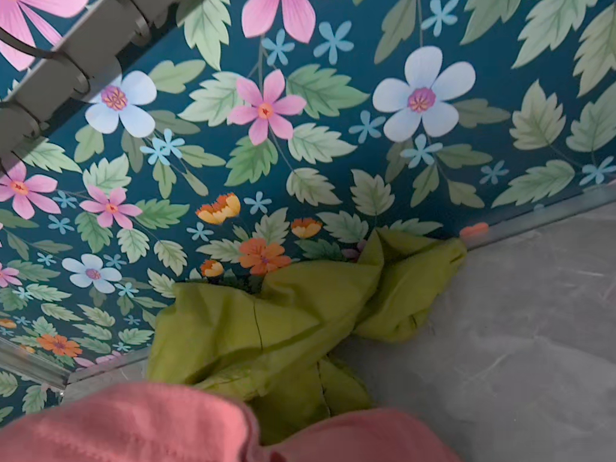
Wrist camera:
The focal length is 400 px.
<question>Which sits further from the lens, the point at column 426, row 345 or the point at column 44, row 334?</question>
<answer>The point at column 44, row 334.</answer>
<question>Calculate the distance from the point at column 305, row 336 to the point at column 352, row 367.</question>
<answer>I'd say 6.4 cm.</answer>
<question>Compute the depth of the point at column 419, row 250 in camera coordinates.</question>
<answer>Roughly 51.1 cm from the viewpoint.</answer>
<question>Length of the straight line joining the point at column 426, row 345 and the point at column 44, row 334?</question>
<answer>Approximately 67.7 cm.</answer>
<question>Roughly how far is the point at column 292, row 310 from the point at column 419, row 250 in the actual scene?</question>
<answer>That's roughly 16.5 cm.</answer>
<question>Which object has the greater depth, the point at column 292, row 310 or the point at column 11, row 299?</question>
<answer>The point at column 11, row 299 is deeper.</answer>
